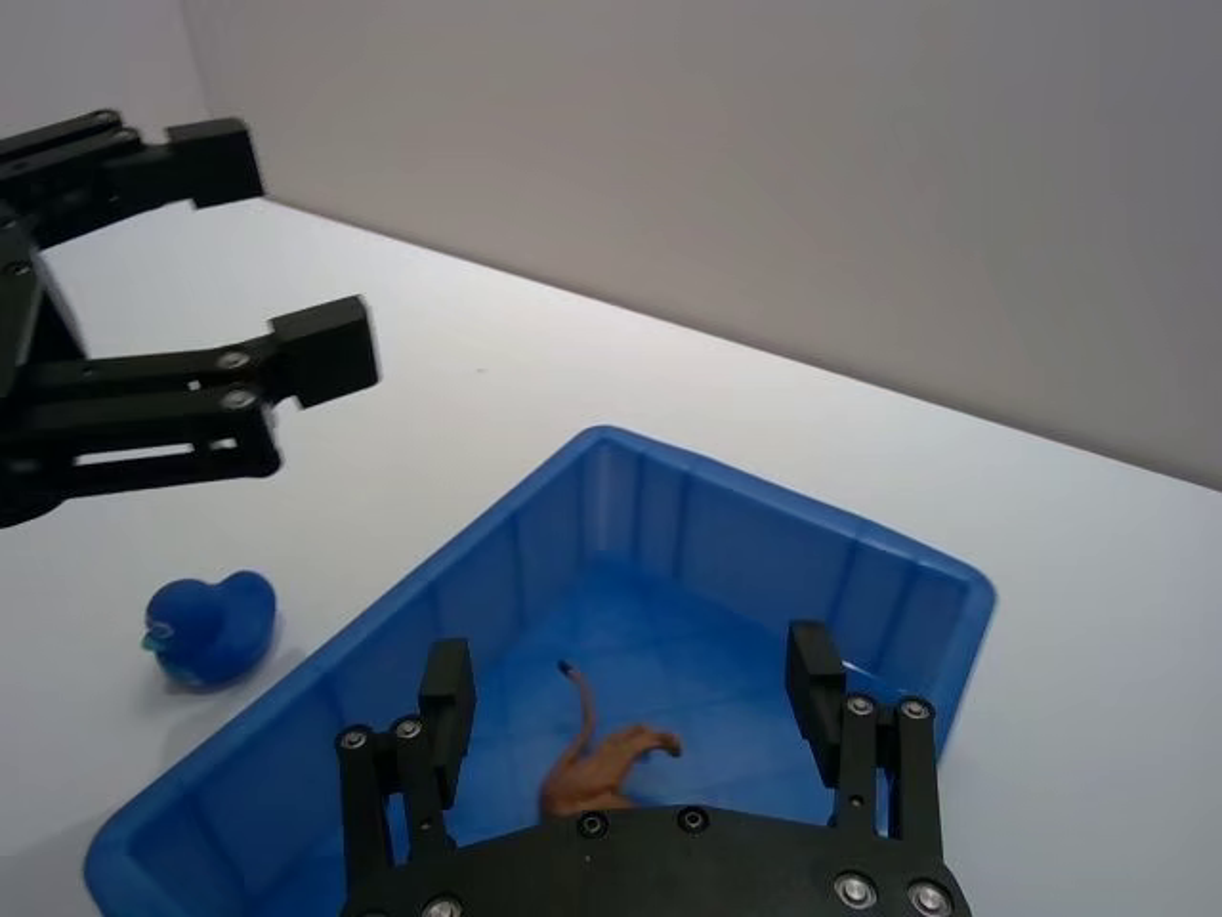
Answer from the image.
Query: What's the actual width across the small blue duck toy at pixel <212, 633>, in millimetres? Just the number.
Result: 48
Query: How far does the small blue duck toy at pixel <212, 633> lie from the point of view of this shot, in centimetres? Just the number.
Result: 29.7
